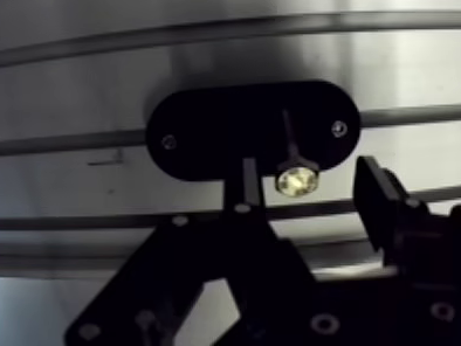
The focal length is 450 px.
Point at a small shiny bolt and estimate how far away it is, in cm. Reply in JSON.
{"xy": [297, 180], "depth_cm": 18.1}
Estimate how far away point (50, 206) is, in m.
0.242
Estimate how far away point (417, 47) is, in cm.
20.7
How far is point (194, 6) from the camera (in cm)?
20.1
